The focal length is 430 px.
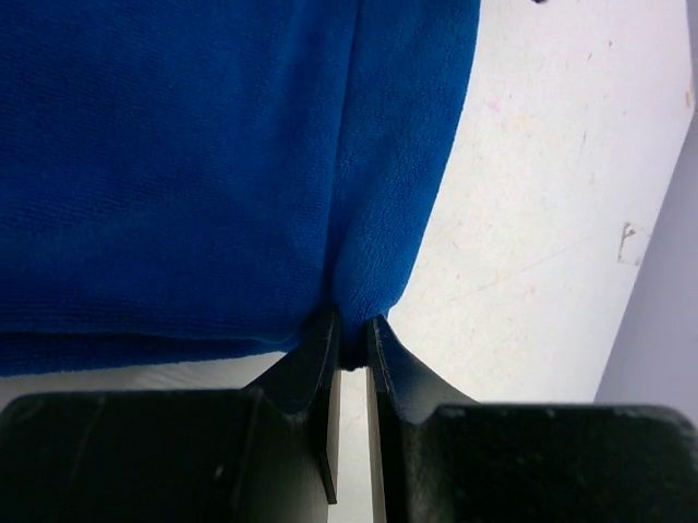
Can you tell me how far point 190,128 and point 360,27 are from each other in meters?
0.076

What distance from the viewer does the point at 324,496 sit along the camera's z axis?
66 mm

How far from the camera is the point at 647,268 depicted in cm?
56.2

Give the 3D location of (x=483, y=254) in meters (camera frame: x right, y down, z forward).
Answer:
(0.080, -0.009, 0.273)

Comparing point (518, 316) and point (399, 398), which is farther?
point (518, 316)

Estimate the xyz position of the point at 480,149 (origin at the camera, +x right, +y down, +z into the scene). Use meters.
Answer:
(0.072, -0.070, 0.251)

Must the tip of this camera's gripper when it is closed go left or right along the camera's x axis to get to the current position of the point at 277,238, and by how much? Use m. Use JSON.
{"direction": "left", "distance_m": 0.026}

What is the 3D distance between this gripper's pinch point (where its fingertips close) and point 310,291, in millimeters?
18

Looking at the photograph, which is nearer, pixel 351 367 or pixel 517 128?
pixel 351 367

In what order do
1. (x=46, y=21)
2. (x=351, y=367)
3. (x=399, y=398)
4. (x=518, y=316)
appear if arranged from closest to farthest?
(x=399, y=398) → (x=46, y=21) → (x=351, y=367) → (x=518, y=316)

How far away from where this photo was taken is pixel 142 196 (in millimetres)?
122

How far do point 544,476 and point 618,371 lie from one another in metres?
0.603

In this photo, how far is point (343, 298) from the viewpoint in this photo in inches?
5.84

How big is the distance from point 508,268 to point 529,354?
0.303ft

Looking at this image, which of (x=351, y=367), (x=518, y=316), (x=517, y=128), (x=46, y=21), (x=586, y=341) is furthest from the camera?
(x=586, y=341)

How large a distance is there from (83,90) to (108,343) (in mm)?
69

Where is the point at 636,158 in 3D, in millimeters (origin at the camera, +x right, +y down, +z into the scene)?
(292, -115, 445)

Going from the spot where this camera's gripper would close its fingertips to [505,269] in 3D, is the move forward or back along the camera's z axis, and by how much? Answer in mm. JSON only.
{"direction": "forward", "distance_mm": 146}

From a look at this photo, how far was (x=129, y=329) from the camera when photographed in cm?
12.2

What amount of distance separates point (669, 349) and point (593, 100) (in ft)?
1.114

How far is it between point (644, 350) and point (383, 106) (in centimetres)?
52.8

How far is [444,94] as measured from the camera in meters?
0.162

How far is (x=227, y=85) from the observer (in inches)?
5.30

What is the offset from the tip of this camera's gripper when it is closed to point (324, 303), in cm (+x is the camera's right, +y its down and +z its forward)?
(-1.1, -0.5, 0.6)

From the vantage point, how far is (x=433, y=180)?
16.4 centimetres

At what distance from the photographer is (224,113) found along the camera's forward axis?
13.5cm

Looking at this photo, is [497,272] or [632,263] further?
[632,263]
